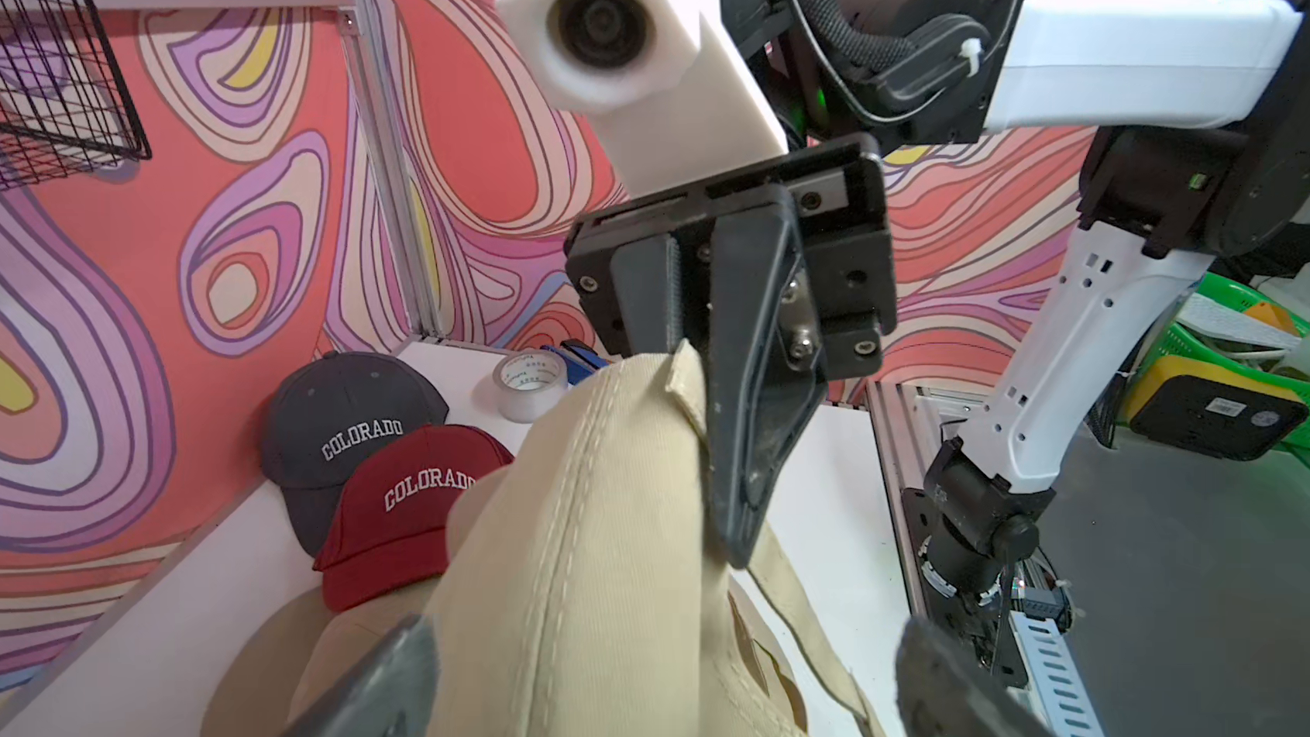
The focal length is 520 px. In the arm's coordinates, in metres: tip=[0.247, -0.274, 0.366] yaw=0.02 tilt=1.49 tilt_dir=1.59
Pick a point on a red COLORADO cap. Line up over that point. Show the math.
Red COLORADO cap: at (410, 498)
Going straight down, the gripper lands: below the picture
Offset right in the picture ~ -0.213 m
Offset up in the picture ~ 0.279 m
Picture right, in the arm's axes = (cos(yaw), sin(yaw)) = (cos(0.02), sin(0.02)) = (1.000, 0.020)
Picture up, in the arm's axes = (-sin(yaw), cos(yaw)) = (-0.020, 1.000)
Move = offset right * picture right + offset up * picture up = -0.213 * (1.000, 0.020) + 0.279 * (-0.020, 1.000) = (-0.219, 0.275) m
New position = tip + move = (0.247, -0.274) + (-0.219, 0.275) = (0.028, 0.001) m
Length of the move = sqrt((-0.219)**2 + 0.275**2) = 0.352 m
Lined up before moving (within 0.02 m)? 0.352 >= 0.02, so no
